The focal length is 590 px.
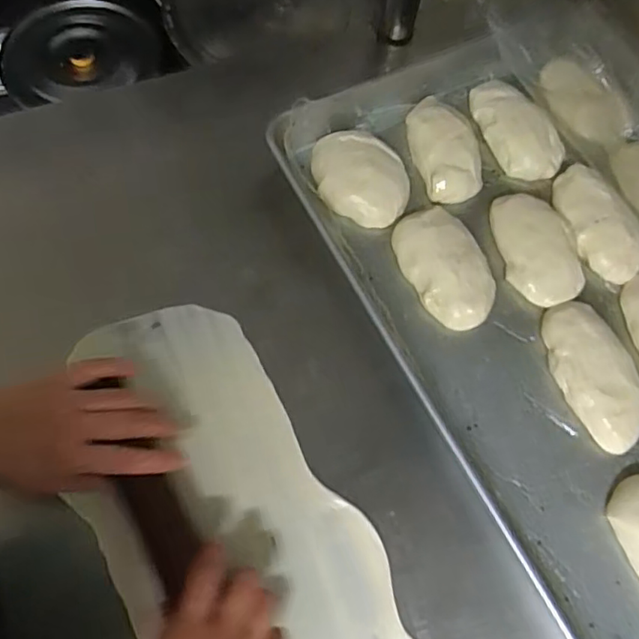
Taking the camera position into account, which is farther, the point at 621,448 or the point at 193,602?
the point at 621,448

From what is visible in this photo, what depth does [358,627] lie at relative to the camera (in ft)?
1.450

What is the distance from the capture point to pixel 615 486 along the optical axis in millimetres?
493

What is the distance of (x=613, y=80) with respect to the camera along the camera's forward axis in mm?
613

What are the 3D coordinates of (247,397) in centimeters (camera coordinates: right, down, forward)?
(-6.1, 6.6, 49.6)

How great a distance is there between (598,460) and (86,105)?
0.608m

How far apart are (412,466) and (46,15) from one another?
48.82 inches

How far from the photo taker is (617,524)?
47.2cm

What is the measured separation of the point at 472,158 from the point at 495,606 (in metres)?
0.395

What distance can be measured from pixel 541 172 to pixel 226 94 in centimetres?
34.6

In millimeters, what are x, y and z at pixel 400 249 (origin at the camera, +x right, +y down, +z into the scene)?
(75, -65, 548)

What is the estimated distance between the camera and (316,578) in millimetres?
450

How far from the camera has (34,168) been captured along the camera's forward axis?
622 millimetres

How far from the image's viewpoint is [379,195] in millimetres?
549

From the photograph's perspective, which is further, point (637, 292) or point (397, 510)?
point (637, 292)

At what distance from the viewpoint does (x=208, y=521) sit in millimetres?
464

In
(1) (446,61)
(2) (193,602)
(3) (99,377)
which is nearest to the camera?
(2) (193,602)

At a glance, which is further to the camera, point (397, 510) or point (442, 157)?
point (442, 157)

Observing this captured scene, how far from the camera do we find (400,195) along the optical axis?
21.92 inches

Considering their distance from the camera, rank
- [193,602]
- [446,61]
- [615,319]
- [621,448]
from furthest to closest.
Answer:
[446,61]
[615,319]
[621,448]
[193,602]

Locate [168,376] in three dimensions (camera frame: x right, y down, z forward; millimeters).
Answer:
(-130, 49, 503)

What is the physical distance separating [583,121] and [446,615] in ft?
1.616

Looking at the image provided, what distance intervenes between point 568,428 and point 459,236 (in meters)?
0.195
